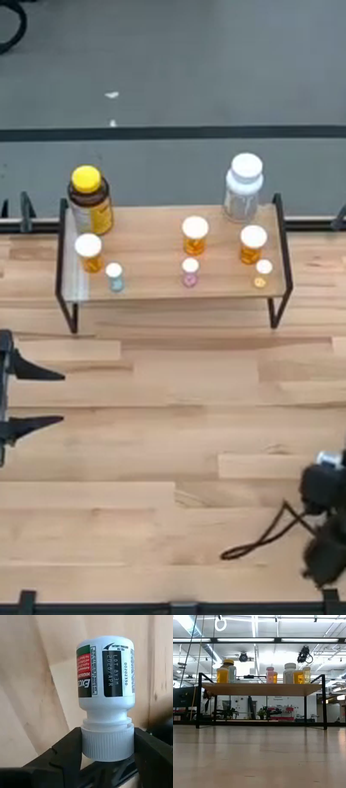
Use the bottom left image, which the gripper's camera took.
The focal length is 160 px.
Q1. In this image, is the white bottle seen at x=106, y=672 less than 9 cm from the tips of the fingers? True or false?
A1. True

